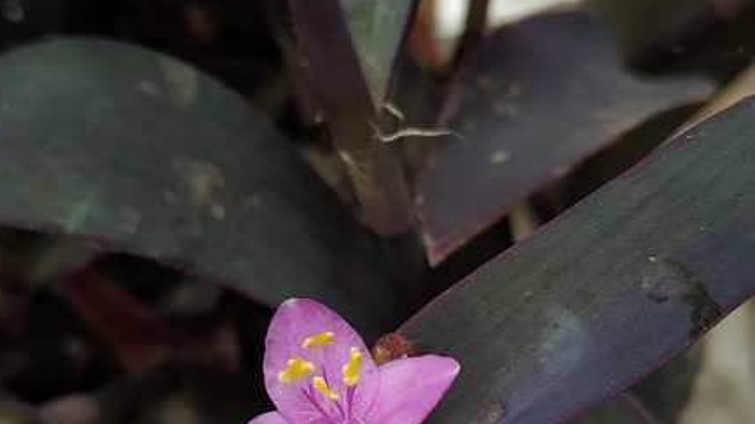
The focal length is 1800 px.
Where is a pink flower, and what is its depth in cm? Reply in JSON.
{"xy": [336, 393], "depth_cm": 21.1}
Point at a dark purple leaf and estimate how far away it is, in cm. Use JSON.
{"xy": [532, 121], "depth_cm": 27.2}
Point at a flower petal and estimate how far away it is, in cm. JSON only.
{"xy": [320, 362], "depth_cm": 21.4}
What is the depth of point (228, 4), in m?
0.345
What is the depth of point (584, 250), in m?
0.205
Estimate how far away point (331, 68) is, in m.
0.229
